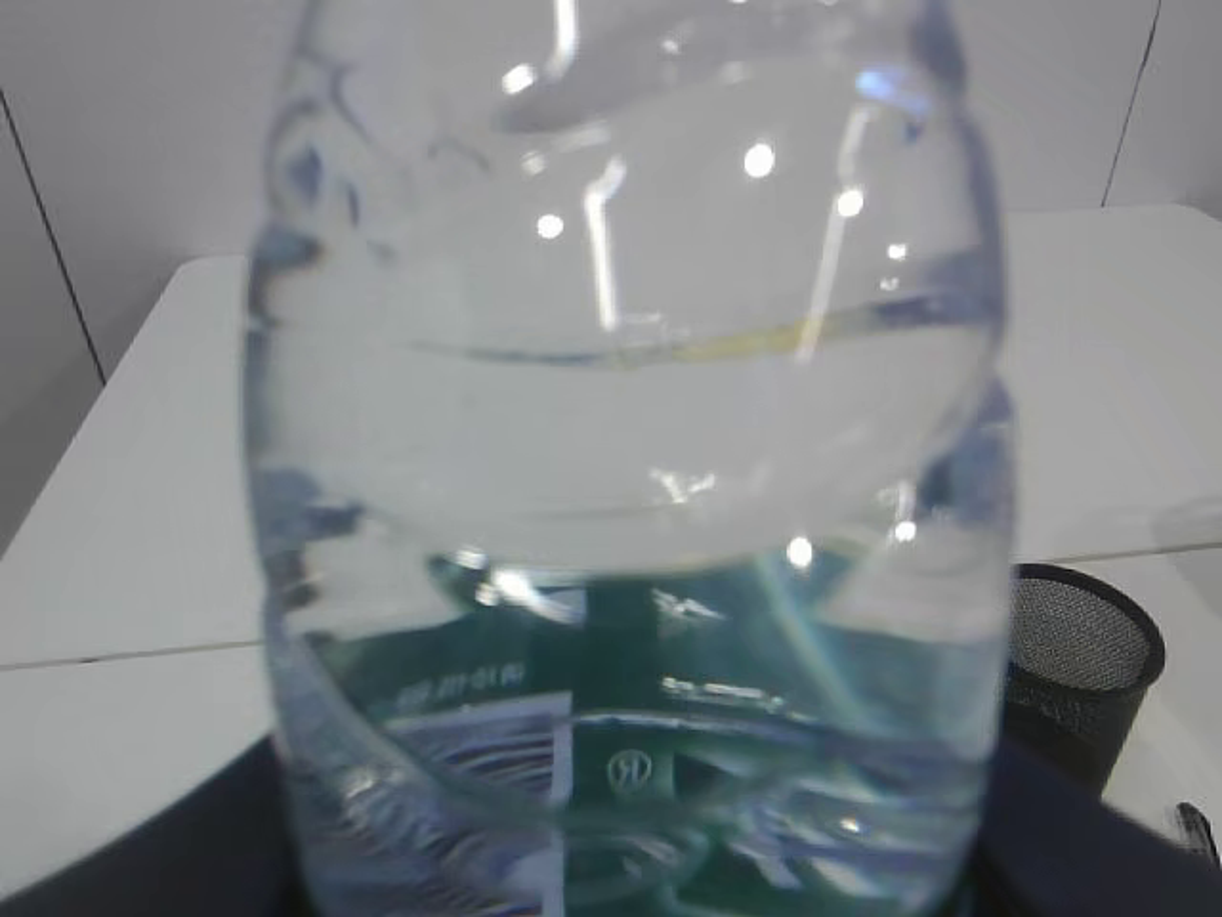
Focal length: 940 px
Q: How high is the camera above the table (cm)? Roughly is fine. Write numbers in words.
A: forty-two centimetres
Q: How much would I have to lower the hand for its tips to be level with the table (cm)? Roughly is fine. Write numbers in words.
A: thirty-three centimetres
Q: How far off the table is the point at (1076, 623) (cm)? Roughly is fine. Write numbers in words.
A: eight centimetres
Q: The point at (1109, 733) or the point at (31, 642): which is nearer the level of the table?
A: the point at (31, 642)
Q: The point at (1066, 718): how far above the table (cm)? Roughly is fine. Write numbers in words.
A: nine centimetres
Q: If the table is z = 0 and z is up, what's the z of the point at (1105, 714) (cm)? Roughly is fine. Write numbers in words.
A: nine centimetres
